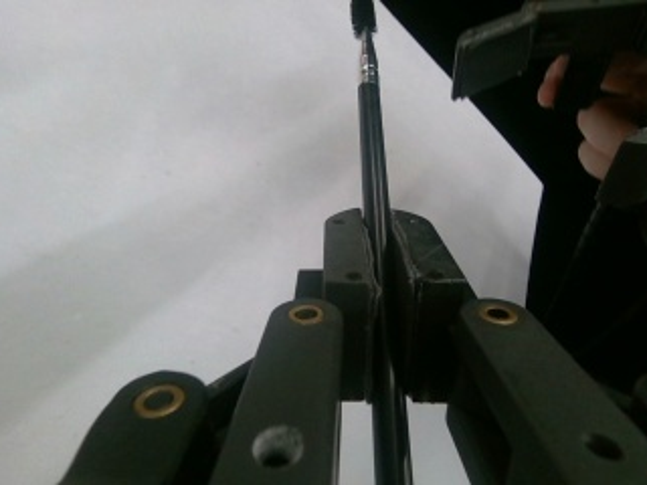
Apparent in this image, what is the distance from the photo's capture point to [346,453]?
16.1 centimetres

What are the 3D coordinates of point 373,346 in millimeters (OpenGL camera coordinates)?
(10, -21, -87)

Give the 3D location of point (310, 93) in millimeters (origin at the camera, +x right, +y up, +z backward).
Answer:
(-8, 94, -278)

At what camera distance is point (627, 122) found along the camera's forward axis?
0.205 meters

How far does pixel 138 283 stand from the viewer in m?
0.146

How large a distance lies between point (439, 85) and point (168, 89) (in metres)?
0.311

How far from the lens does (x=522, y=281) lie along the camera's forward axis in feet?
1.080

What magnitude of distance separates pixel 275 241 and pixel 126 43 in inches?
4.49

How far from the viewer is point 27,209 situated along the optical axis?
137 millimetres

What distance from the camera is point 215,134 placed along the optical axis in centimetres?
20.6

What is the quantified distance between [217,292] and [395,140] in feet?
0.658

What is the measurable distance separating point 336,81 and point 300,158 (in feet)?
0.327

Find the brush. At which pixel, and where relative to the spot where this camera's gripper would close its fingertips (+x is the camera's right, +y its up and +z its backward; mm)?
(366, 122), offset (-1, 31, 4)

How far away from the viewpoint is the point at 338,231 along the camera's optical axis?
0.323 feet

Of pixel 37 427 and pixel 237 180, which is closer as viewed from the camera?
pixel 37 427

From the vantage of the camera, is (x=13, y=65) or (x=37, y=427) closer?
(x=37, y=427)

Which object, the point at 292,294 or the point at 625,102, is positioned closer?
the point at 292,294

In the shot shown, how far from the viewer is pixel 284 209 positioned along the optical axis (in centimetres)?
20.8
